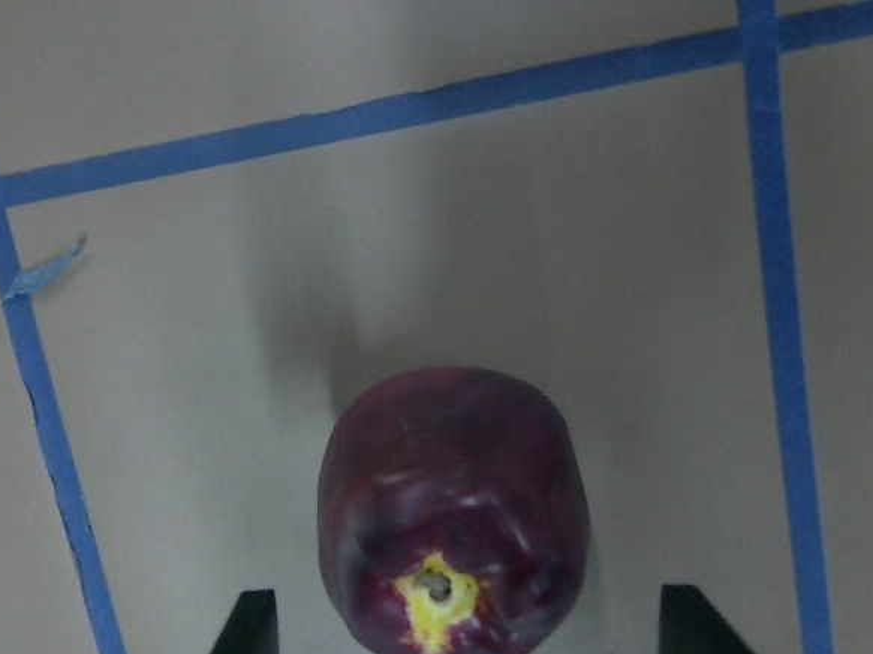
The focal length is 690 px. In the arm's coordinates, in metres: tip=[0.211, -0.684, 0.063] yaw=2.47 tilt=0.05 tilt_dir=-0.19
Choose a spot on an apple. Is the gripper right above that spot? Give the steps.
Apple: at (455, 523)
Going straight down, the gripper lands at: (465, 609)
Offset right in the picture ~ -0.002 m
Offset up in the picture ~ 0.024 m
Picture right, in the arm's axes = (cos(yaw), sin(yaw)) = (cos(2.47), sin(2.47)) = (-0.783, 0.622)
Picture up, in the arm's axes = (-sin(yaw), cos(yaw)) = (-0.622, -0.783)
Move = offset right * picture right + offset up * picture up = -0.002 * (-0.783, 0.622) + 0.024 * (-0.622, -0.783) = (-0.013, -0.020) m
Goal = tip + move = (0.211, -0.684) + (-0.013, -0.020) = (0.198, -0.704) m
Length of the move = sqrt((-0.013)**2 + (-0.020)**2) = 0.024 m
Lined up (within 0.02 m)? 0.024 >= 0.02, so no
